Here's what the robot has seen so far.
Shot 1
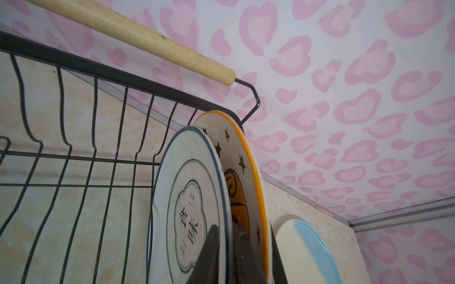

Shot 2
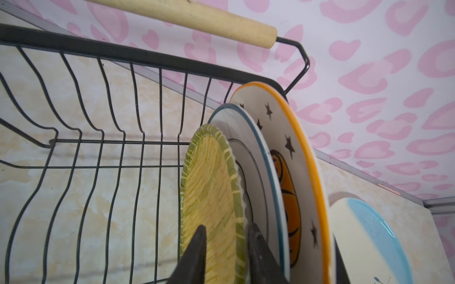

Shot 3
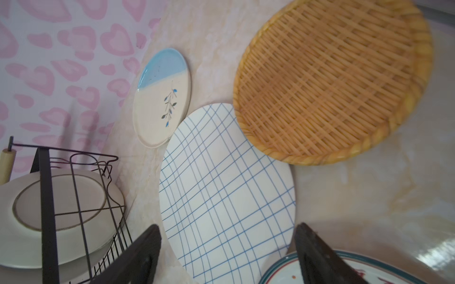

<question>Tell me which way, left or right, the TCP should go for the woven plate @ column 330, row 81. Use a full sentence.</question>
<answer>To bring the tool in line with the woven plate @ column 330, row 81, nudge it right.</answer>
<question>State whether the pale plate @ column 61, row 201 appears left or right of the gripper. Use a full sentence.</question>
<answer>The pale plate @ column 61, row 201 lies to the gripper's left.</answer>
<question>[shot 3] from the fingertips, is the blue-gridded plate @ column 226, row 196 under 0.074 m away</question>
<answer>no</answer>
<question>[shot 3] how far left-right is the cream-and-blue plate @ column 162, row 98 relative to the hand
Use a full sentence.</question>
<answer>Laterally, the cream-and-blue plate @ column 162, row 98 lies away from the gripper tips by 0.135 m to the left.</answer>
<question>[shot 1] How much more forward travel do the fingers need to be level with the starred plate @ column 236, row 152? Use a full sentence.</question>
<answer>The gripper's remaining advance to be level with the starred plate @ column 236, row 152 is 0.036 m.</answer>
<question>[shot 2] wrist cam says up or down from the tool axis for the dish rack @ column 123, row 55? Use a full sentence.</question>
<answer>In my own camera frame, to point at the dish rack @ column 123, row 55 I have to go up.</answer>
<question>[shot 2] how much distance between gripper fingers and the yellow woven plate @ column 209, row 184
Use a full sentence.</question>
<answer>From the fingertips, the distance to the yellow woven plate @ column 209, row 184 comes to 0.067 m.</answer>
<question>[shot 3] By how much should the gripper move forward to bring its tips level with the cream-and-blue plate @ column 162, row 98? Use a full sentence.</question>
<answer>The gripper's remaining advance to be level with the cream-and-blue plate @ column 162, row 98 is 0.293 m.</answer>
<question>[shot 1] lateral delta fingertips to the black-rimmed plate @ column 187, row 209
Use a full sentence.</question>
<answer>Measured sideways from the fingers, the position of the black-rimmed plate @ column 187, row 209 is 0.040 m to the left.</answer>
